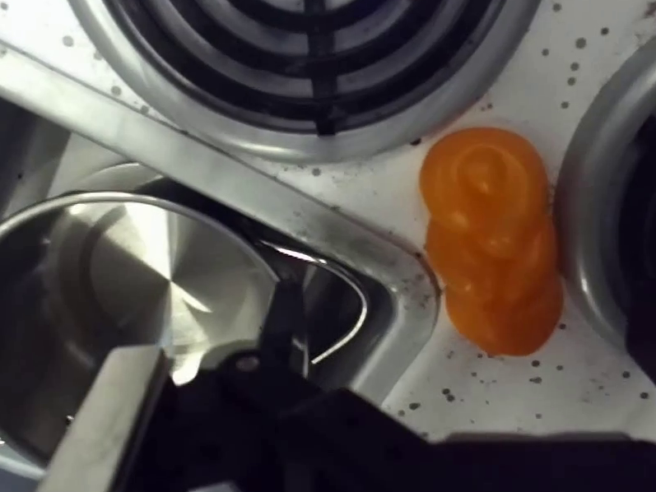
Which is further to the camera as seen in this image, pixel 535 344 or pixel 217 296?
pixel 217 296

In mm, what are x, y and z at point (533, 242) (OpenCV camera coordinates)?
(59, -1, 170)

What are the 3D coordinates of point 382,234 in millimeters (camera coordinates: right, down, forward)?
(18, -4, 194)

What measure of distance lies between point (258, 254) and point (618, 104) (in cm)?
12.4

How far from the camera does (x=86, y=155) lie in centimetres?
22.2

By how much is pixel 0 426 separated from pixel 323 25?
0.195 m

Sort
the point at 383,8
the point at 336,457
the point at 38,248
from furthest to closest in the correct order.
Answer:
the point at 38,248, the point at 383,8, the point at 336,457

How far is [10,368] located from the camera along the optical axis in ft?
0.812

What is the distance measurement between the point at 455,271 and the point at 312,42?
3.05 inches

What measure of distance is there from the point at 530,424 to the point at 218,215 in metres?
0.139

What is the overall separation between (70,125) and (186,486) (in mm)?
115

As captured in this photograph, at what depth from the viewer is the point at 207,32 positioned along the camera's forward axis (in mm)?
164

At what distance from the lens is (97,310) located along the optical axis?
11.12 inches

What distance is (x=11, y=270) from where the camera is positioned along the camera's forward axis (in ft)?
0.762

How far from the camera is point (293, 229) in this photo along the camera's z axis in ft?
0.630

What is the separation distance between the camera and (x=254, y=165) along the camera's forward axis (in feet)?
0.614

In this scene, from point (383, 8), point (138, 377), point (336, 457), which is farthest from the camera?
point (383, 8)

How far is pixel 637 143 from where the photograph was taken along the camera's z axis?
17.0 centimetres

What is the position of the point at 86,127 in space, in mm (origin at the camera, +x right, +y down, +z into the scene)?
(-70, -35, 181)

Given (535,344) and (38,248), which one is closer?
(535,344)

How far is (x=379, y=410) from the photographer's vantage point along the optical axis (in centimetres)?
9.3

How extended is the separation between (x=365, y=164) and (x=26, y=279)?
15.1cm

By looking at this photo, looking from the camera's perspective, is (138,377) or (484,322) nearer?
(138,377)
